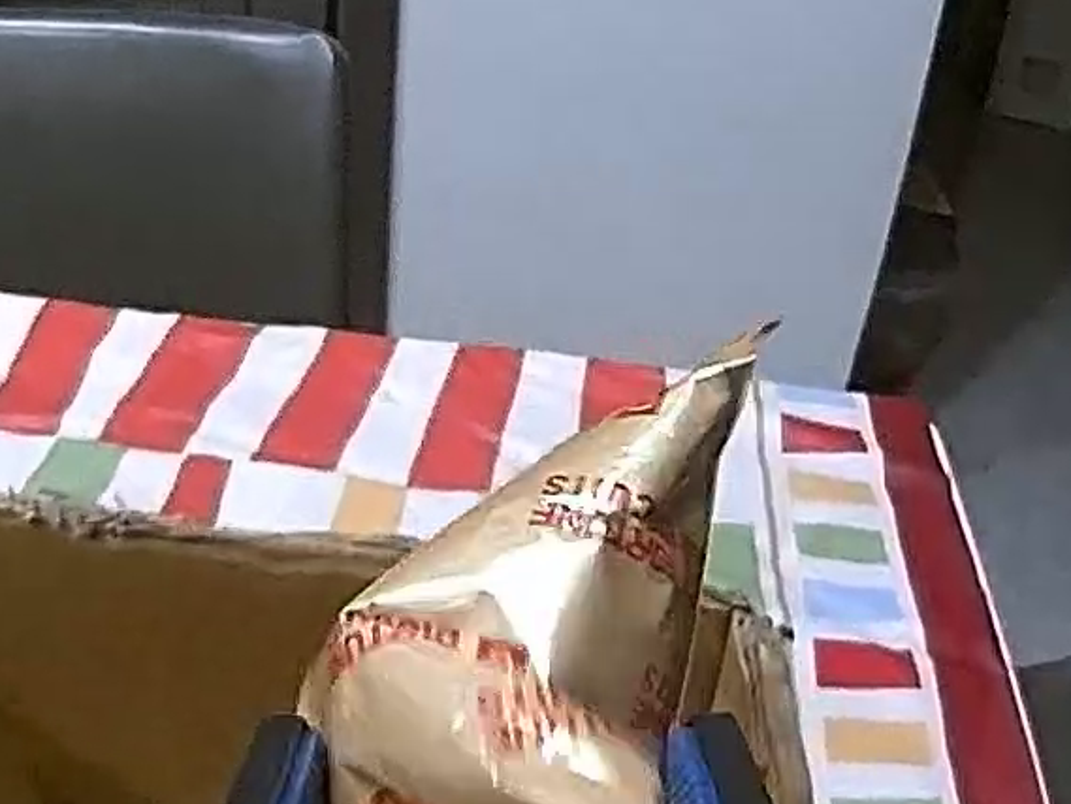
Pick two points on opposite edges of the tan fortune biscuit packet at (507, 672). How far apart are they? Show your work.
Physical size ≈ 3.7 cm
Endpoints: (324, 653), (677, 690)
Size in the image = √((677 - 324)² + (690 - 653)²) = 355 px
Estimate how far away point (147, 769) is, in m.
0.282
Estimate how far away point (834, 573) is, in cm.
46.2
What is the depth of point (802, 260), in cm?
136.1
